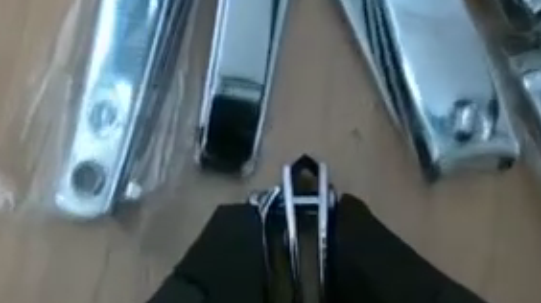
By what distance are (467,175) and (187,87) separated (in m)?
0.05

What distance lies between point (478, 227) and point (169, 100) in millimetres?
57

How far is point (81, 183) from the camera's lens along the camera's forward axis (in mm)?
102

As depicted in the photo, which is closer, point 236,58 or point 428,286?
point 428,286

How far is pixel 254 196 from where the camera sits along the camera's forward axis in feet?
0.34

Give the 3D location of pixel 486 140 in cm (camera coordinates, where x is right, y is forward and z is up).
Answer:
(3.5, 10.3, 0.2)

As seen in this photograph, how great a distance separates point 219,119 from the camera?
10.3 centimetres

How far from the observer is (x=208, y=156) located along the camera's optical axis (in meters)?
0.10

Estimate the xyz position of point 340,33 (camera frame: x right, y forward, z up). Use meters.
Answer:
(0.012, 0.111, 0.021)

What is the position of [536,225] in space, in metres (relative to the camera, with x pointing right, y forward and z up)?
(0.045, 0.109, -0.012)

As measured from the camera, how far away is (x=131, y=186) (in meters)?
0.10

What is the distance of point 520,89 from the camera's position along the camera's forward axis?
108 millimetres

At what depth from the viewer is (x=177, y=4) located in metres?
0.11

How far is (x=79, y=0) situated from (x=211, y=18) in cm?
2.5

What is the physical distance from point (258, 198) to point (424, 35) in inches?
1.57

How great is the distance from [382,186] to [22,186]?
0.202 feet

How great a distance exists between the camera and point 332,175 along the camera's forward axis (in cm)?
10.7

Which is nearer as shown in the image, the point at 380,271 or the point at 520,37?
the point at 380,271

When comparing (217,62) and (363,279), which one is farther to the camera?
(217,62)

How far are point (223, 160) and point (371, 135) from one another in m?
0.03

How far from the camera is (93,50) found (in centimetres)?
10.6
